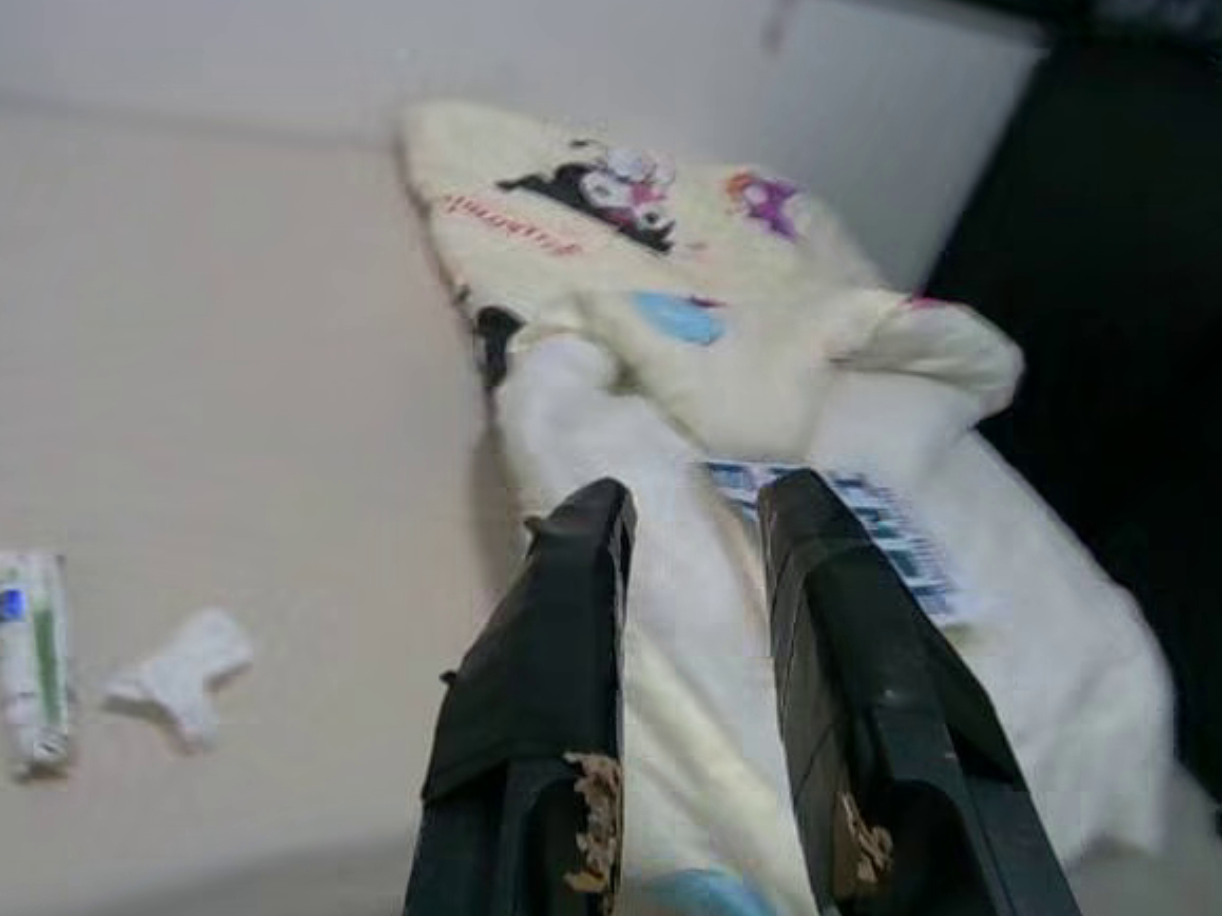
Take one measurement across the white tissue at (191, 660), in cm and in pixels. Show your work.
Actual size ≈ 6.1 cm
Endpoints: (163, 708), (222, 611)
Size in pixels = √((222 − 163)² + (708 − 611)²) = 114 px
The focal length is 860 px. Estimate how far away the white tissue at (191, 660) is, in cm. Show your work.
Depth = focal length × actual size ÷ size in pixels = 860 × 6.1 ÷ 114 = 46.0 cm
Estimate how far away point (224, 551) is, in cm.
52.6
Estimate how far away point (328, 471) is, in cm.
60.6
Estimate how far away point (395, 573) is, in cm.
55.4
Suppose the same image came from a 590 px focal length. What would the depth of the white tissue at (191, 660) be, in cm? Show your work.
Depth = focal length × actual size ÷ size in pixels = 590 × 6.1 ÷ 114 = 31.6 cm
